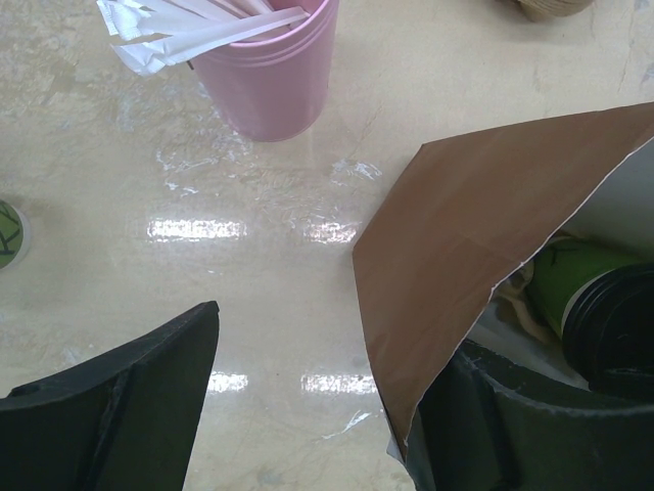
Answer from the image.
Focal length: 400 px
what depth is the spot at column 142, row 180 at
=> 35.4 cm
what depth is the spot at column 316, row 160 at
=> 36.5 cm
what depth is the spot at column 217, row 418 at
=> 34.8 cm
